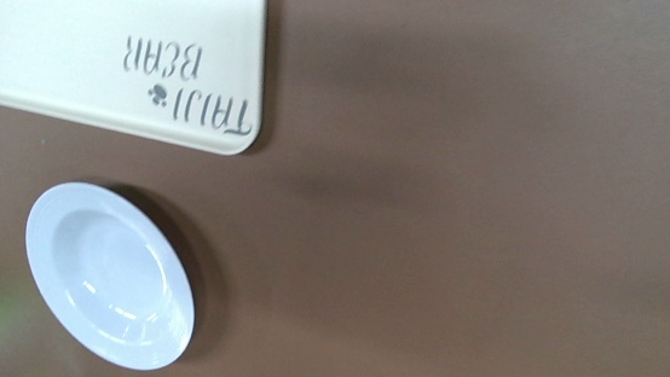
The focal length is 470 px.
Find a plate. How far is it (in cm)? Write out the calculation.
Position in the image: (109, 276)
Edge pixels: (43, 193), (176, 358)
Apparent size = √((176 − 43)² + (358 − 193)²) = 212 px
Actual size ≈ 21.8 cm
Distance from the camera = focal length × actual size / apparent size = 470 × 21.8 / 212 = 48.3 cm
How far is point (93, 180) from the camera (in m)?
0.49
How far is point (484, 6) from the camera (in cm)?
30.5
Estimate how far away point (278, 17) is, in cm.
35.7
